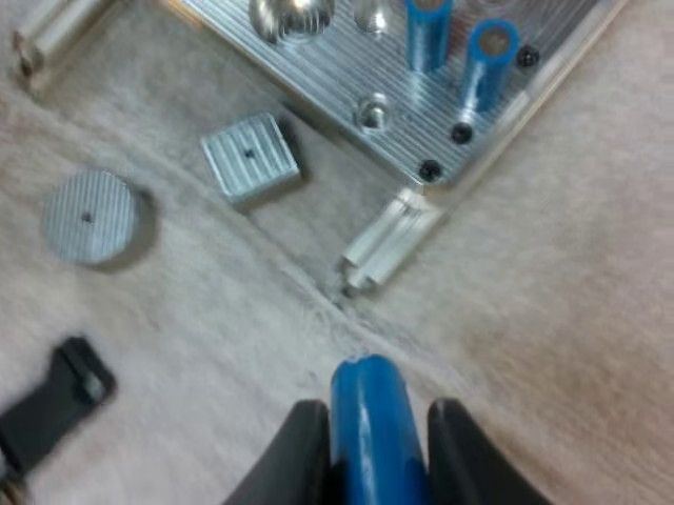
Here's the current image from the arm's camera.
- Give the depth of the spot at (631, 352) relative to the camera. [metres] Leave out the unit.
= 0.320
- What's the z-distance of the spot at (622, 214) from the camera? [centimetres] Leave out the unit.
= 33.1
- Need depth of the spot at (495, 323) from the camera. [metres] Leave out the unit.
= 0.328
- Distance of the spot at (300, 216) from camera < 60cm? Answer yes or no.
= yes
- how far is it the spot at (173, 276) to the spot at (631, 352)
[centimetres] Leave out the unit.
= 23.9
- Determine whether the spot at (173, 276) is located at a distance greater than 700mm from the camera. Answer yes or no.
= no
